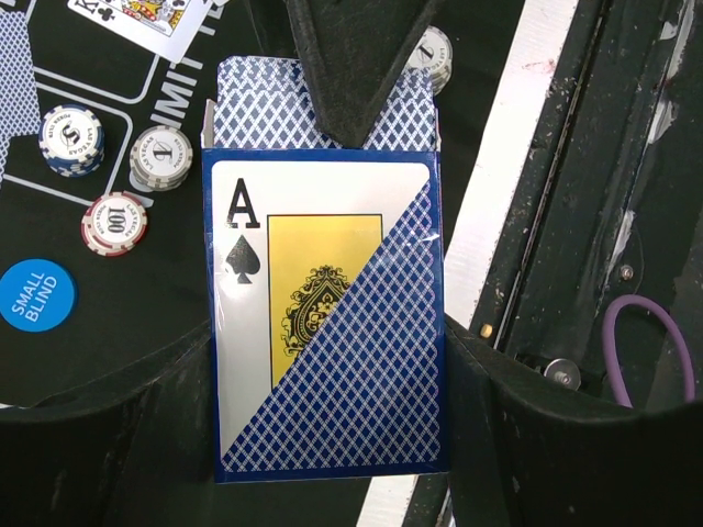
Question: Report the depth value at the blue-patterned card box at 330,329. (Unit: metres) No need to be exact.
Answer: 0.12 meters

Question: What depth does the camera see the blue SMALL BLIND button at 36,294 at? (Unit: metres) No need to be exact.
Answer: 0.29 meters

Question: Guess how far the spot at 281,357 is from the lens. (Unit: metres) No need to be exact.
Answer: 0.11 meters

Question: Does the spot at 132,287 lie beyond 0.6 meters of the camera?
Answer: No

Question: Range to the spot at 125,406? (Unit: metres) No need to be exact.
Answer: 0.07 meters

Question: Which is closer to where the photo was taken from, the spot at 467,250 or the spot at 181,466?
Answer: The spot at 181,466

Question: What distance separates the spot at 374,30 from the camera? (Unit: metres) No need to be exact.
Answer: 0.11 meters

